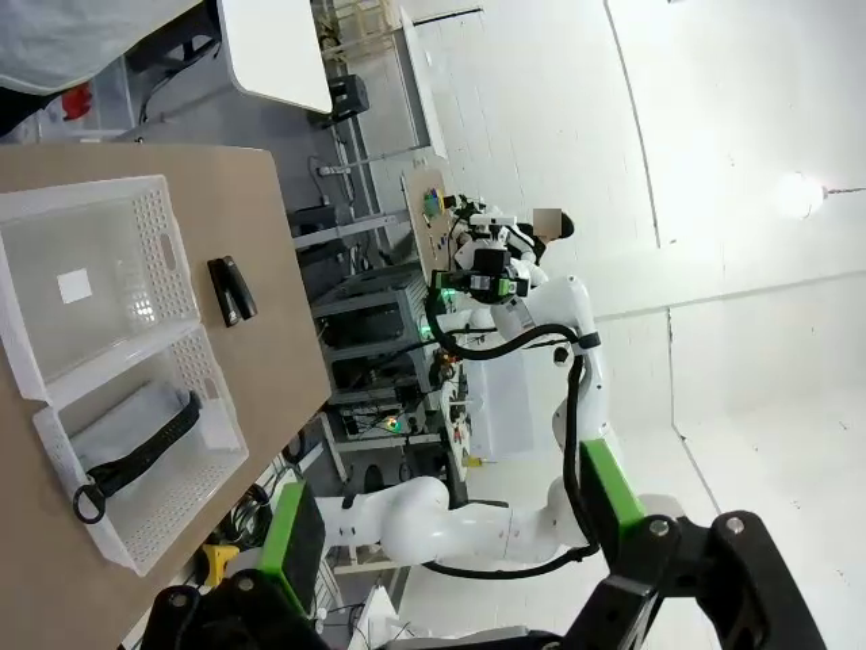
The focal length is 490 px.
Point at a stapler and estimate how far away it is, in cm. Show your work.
Location: (232, 290)
Edges: (221, 257), (241, 318)
Size in the image = sqrt((241 - 221)^2 + (318 - 257)^2) = 64 px
Physical size: about 10.8 cm
Depth = focal length * physical size / size in the image = 490 * 10.8 / 64 = 82.7 cm
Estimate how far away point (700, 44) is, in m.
2.73
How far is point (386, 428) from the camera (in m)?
2.65
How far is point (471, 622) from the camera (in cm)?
256.3
